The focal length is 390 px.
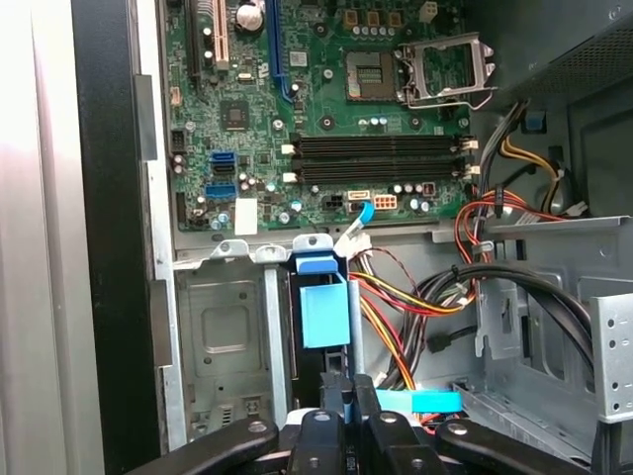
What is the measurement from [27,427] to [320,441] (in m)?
0.298

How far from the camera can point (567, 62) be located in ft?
0.833

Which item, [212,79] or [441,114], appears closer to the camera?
[212,79]

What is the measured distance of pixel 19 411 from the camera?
28.4 cm

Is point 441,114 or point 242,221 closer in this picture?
point 242,221

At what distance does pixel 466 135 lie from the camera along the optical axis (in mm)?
326

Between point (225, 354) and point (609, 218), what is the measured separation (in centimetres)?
26.9

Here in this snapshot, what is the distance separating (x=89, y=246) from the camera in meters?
0.134

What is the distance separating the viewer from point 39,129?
0.289 m

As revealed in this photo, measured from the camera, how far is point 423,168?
31.8 cm

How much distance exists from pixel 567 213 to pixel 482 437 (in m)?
0.316

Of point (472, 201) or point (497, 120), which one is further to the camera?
point (497, 120)

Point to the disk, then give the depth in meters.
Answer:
(324, 312), 0.165 meters

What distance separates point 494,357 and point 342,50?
0.263 meters

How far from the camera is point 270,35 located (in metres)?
0.299

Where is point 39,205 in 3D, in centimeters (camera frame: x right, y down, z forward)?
(-20.6, -2.8, 28.7)

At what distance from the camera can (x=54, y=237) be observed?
290mm

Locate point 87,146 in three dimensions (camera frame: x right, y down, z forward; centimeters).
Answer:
(-7.9, -3.3, 13.4)
